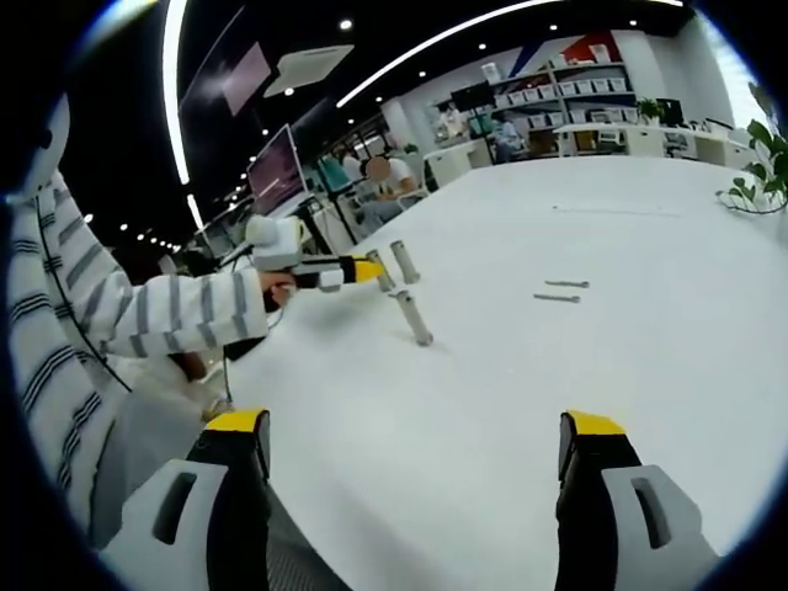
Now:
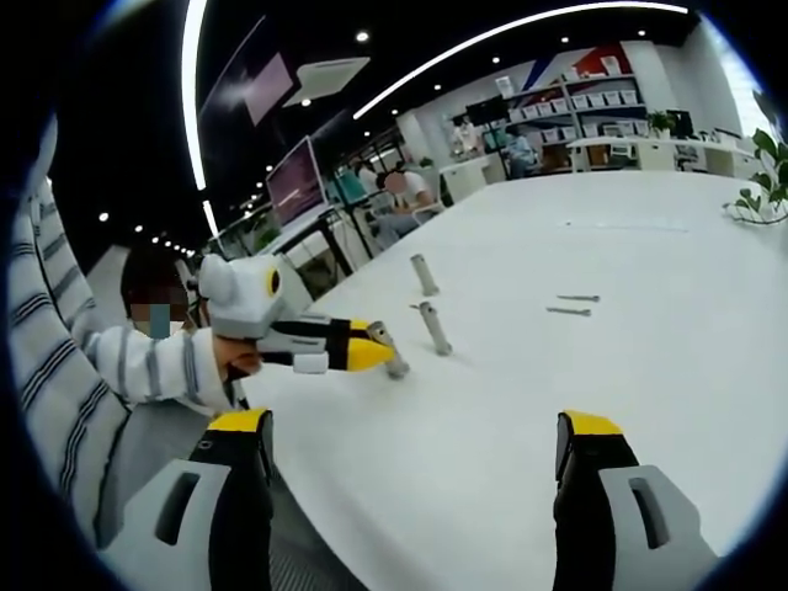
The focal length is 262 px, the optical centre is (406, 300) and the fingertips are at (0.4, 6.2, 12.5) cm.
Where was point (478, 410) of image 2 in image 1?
[462, 403]
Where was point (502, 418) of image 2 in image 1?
[488, 411]
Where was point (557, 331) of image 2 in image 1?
[543, 319]
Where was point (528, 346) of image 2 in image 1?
[514, 335]
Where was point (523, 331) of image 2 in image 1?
[508, 319]
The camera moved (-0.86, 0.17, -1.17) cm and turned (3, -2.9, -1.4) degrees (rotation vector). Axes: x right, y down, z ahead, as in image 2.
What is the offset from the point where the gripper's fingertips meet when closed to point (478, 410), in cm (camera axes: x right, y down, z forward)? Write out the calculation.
Same point in image 1: (462, 403)
Lens distortion: too large to triangulate
Depth by eye ~ 20.0 cm
Right of the camera ~ 6.0 cm
Down from the camera ~ 9.2 cm
From the fingertips = (right, down, depth) - fingertips = (6.0, 9.2, 20.0) - (0.4, 6.2, 12.5) = (5.6, 3.0, 7.5) cm
Between the fingers? no
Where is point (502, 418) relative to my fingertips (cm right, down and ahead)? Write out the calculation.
Same point in image 1: (488, 411)
Lens distortion: too large to triangulate
Depth by eye ~ 18.3 cm
Right of the camera ~ 7.7 cm
Down from the camera ~ 9.3 cm
From the fingertips = (right, down, depth) - fingertips = (7.7, 9.3, 18.3) - (0.4, 6.2, 12.5) = (7.3, 3.1, 5.8) cm
Between the fingers? no
